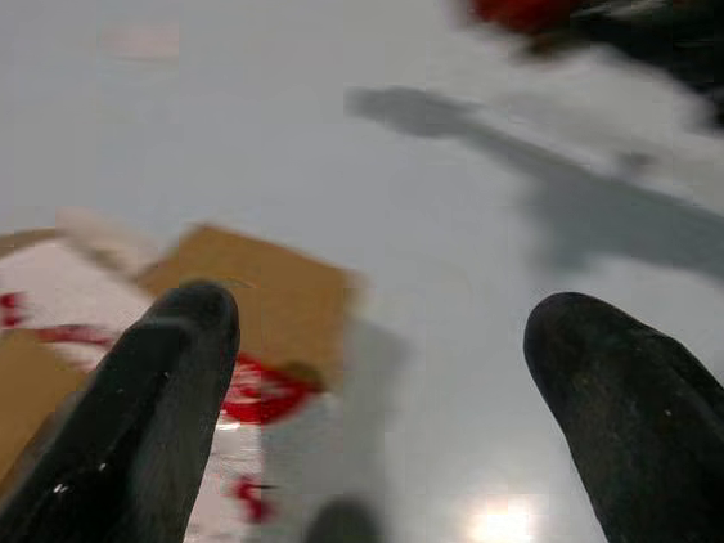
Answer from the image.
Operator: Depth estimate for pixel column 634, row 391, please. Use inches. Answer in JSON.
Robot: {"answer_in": 2.9}
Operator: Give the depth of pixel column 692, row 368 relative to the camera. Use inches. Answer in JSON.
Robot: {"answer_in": 2.9}
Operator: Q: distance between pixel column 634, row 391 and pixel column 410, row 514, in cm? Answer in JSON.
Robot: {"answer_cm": 9.0}
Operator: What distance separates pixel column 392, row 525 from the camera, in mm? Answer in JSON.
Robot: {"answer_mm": 141}
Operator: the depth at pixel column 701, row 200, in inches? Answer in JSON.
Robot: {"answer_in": 12.0}
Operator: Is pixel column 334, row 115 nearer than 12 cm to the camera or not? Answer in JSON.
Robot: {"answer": false}
